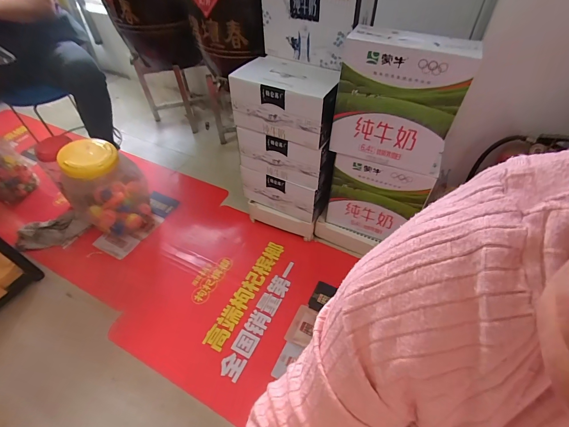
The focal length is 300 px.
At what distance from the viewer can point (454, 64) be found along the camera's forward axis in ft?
1.943

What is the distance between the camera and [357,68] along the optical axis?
2.227 ft

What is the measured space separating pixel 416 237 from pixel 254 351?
0.780m

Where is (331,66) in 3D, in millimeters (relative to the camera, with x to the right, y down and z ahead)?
(132, -406, 835)

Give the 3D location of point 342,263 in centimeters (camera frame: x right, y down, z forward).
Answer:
(19.6, 16.9, 102.3)

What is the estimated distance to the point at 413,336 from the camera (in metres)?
0.170

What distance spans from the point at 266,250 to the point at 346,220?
0.981ft

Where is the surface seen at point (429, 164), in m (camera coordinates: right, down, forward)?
(0.371, -0.126, 0.770)

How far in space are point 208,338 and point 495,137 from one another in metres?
0.944

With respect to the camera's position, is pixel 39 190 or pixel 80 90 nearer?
pixel 80 90

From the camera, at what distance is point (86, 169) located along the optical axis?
0.913 m

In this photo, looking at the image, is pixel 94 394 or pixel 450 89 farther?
pixel 94 394

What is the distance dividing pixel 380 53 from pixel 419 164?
292 mm

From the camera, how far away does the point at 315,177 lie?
0.892m

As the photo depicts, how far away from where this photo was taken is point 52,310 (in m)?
0.923

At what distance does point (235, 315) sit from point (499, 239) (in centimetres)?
86.0

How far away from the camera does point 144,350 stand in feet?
2.765

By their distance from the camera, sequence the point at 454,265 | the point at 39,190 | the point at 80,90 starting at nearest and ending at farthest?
1. the point at 454,265
2. the point at 80,90
3. the point at 39,190

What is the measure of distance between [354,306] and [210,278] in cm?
85.8

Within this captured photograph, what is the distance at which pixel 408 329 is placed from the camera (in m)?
0.173

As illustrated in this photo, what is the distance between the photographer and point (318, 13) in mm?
754

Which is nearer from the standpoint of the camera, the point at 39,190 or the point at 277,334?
the point at 277,334

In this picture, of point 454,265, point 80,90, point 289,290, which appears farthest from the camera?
point 80,90
